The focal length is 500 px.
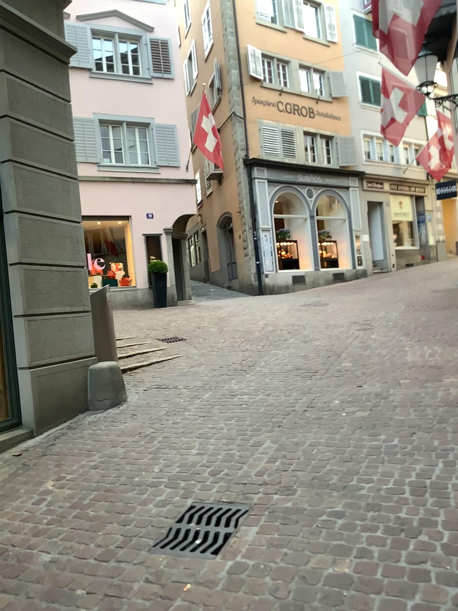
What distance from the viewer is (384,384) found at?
4.82 m

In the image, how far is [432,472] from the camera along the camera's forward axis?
2.85m

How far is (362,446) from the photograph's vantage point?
3.37m

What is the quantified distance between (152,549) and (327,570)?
0.87 metres

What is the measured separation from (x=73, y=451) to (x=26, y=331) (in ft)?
4.08

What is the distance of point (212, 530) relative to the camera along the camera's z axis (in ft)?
8.47

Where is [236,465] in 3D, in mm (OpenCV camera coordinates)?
(55, 1114, 3375)

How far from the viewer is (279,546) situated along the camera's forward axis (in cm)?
234

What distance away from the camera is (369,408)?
164 inches

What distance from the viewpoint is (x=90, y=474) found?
3.50m

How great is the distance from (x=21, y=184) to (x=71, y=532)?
3245 mm

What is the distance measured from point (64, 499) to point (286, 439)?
157 cm

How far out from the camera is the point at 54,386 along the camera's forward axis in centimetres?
491

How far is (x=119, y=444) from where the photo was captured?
4.05 meters

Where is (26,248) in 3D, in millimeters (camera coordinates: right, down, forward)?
(-1866, -468, 4668)

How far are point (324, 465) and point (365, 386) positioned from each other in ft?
5.98

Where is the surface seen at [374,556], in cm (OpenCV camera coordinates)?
(63, 110, 216)
